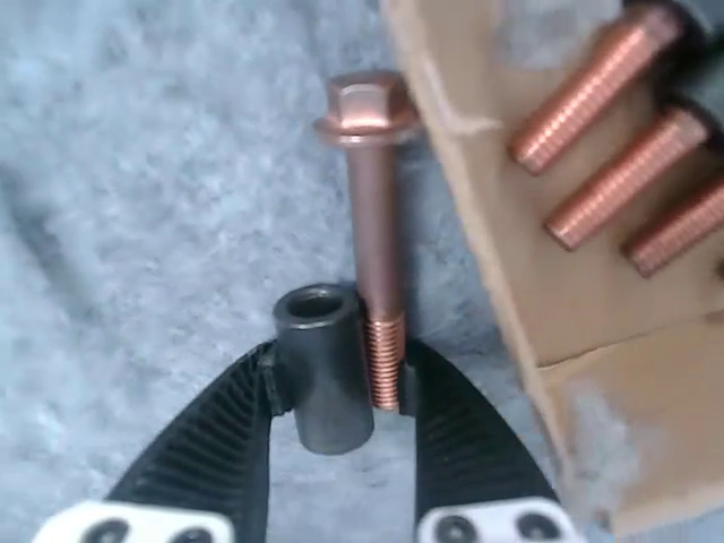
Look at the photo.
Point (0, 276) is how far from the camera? about 11.0 centimeters
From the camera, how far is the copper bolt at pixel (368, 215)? about 10.0 centimeters
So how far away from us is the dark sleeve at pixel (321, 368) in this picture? about 10.5 centimeters
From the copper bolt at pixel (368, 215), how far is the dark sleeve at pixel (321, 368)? about 3.3 centimeters
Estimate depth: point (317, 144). about 10.3 centimeters
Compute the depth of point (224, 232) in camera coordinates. about 10.9 centimeters
